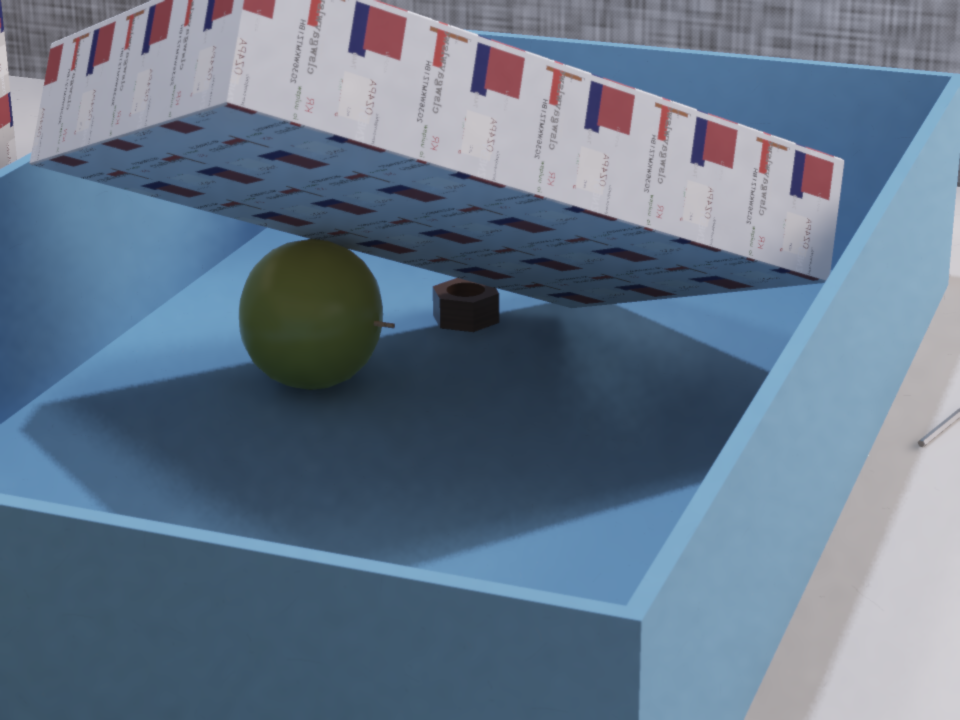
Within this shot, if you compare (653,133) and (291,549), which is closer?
(291,549)

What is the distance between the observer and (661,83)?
1178mm

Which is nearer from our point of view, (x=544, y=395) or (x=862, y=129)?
(x=544, y=395)

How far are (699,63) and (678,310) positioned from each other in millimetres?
142

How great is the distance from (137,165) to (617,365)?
27.4cm

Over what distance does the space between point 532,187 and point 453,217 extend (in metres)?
0.07

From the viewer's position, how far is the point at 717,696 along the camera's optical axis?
28.56 inches

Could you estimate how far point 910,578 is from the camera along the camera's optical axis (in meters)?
0.87

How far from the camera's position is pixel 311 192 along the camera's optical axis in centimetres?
92.9

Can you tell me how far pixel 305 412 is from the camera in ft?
3.34

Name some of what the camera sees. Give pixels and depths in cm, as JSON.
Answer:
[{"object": "box", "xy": [434, 151], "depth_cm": 84.4}]

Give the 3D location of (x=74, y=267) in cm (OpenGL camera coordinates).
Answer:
(-20.2, 4.6, -105.2)

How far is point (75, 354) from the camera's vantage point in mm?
1065

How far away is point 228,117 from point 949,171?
45.3 centimetres

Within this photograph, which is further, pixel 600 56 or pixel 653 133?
pixel 600 56

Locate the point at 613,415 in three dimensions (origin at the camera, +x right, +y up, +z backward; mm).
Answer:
(64, -27, -1011)

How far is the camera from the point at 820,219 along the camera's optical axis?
3.140 ft

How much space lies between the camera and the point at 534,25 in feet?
4.83
